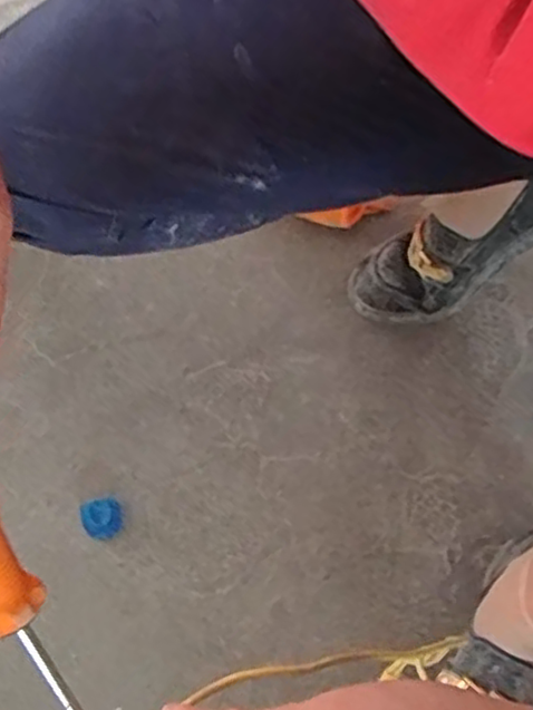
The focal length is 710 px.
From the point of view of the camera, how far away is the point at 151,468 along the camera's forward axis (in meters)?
0.598

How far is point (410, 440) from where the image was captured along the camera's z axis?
630 millimetres

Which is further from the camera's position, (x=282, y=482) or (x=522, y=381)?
(x=522, y=381)

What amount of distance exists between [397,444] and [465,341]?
134 millimetres

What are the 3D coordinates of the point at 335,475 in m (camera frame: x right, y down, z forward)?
(0.058, 0.104, 0.609)

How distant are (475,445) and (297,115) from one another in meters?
0.321

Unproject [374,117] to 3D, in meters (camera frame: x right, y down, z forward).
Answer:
(0.063, -0.141, 0.470)

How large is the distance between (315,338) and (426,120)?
256 millimetres

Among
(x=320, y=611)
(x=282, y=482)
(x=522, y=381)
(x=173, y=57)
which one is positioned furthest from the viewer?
(x=522, y=381)

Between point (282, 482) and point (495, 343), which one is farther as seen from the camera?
point (495, 343)

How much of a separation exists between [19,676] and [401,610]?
30.3 centimetres

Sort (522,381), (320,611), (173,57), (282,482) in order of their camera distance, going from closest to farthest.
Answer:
(173,57), (320,611), (282,482), (522,381)

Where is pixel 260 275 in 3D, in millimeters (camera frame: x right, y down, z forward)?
(-8, -76, 737)

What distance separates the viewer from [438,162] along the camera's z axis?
19.24 inches

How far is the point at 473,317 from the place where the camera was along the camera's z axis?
712 millimetres

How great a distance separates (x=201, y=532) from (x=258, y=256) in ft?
0.997

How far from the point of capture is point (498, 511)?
0.597 m

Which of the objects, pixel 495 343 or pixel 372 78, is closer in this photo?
pixel 372 78

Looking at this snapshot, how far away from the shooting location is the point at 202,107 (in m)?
0.454

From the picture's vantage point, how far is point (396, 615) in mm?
543

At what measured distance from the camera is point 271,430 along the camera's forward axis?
626 millimetres

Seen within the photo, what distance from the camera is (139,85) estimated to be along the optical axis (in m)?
0.450
